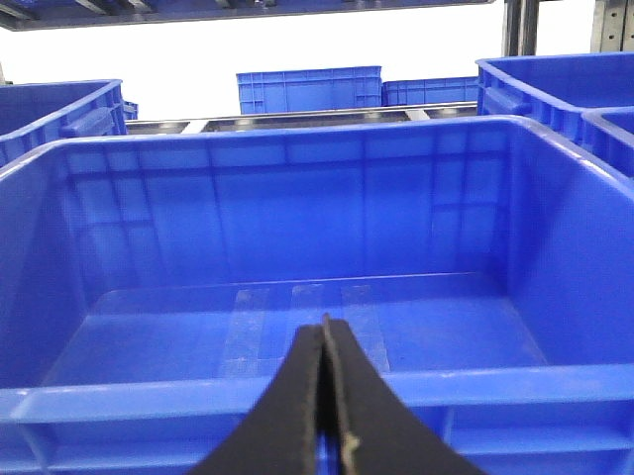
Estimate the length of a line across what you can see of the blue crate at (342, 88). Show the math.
Real size ≈ 43.1 cm
Opposite edges: (239, 94), (380, 86)
Size in pixels = √((380 - 239)² + (94 - 86)²) = 141 px
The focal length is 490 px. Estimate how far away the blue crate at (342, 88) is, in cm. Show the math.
Depth = focal length · real size / size in pixels = 490 · 43.1 / 141 = 149.8 cm
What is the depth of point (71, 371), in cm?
40.4
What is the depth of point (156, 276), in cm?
49.9
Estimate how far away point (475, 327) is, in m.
0.429
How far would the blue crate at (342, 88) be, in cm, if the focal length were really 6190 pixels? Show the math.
Depth = focal length · real size / size in pixels = 6190 · 43.1 / 141 = 1892.1 cm
